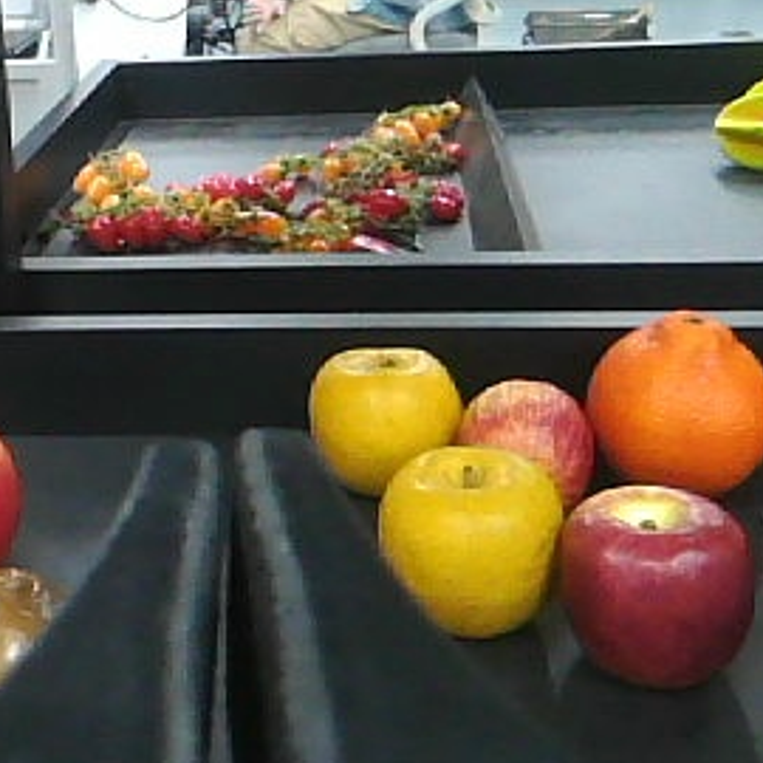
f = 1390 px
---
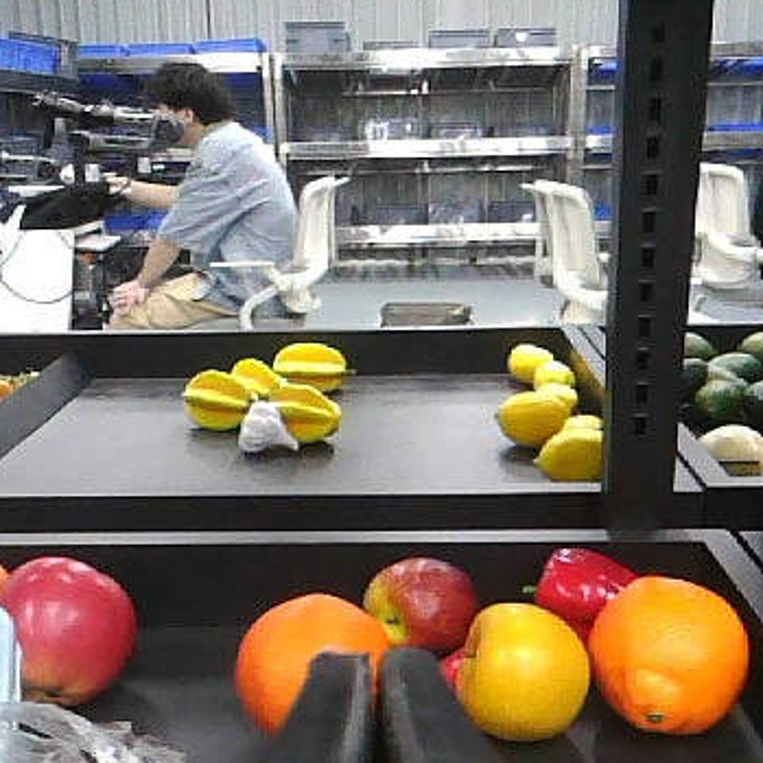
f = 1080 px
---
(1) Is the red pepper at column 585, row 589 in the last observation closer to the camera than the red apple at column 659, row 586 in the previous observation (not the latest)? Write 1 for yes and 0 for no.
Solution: 0
